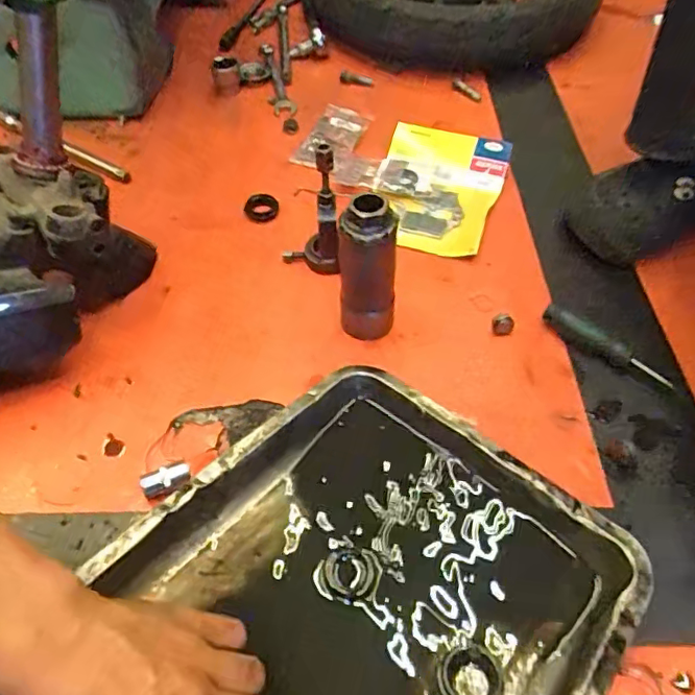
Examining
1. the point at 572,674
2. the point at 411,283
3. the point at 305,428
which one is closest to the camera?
the point at 572,674

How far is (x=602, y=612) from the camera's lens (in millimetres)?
399

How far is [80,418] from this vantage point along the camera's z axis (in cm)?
54.0

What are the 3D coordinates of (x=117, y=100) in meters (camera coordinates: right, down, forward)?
(-0.338, -0.362, 0.852)

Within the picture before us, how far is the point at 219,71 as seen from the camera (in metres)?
0.892

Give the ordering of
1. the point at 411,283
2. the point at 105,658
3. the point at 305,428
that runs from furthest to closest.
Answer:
the point at 411,283 > the point at 305,428 > the point at 105,658

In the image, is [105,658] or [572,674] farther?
[572,674]

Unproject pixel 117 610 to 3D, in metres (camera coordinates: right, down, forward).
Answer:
(-0.122, 0.139, 0.307)

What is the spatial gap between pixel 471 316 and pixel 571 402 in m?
0.136

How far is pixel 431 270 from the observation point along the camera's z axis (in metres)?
0.654

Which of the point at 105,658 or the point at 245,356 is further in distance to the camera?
the point at 245,356

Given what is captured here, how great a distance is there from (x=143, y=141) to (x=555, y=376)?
680mm

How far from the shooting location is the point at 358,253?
20.04 inches

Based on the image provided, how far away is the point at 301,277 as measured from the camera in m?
0.638

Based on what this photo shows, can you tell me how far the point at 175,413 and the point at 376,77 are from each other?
0.630 m

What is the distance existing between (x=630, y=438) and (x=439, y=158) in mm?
428

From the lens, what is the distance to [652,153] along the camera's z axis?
667 millimetres

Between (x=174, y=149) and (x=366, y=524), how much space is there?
62.8 cm

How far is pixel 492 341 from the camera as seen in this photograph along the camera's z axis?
58.8 cm

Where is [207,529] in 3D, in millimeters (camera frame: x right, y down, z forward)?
(-107, 138, 440)

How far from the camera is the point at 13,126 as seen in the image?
2.853 ft

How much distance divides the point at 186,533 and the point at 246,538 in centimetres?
4.5

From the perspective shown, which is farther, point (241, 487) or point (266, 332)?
point (266, 332)
